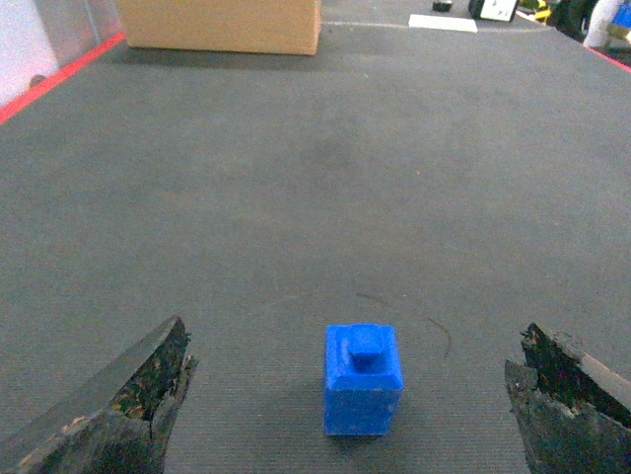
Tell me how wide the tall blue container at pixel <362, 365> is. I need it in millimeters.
47 mm

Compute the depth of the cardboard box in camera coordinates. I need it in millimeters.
910 mm

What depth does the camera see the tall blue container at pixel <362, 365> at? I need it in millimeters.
239 mm

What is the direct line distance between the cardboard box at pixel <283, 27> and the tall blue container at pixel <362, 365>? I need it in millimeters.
893 mm

